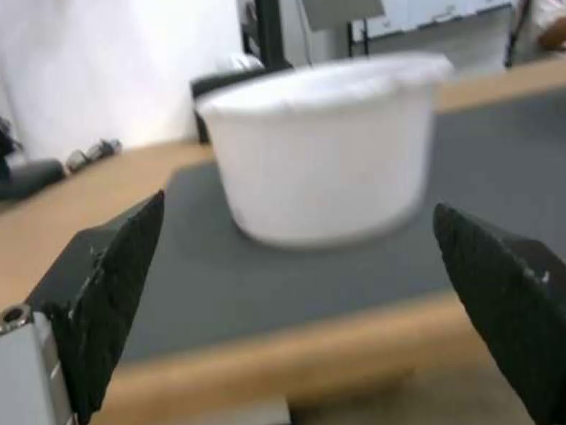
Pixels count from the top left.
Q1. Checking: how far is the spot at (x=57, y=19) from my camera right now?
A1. 741 millimeters.

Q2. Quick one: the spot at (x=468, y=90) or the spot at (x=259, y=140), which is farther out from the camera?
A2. The spot at (x=468, y=90).

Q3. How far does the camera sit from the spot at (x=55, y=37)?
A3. 749 millimeters.

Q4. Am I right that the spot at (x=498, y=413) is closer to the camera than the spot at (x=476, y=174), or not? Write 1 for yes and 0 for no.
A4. 0

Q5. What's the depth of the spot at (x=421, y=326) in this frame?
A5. 219 millimeters.

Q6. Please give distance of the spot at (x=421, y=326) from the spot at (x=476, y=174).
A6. 208 millimeters.

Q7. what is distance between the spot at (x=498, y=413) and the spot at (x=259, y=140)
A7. 1180 millimeters.

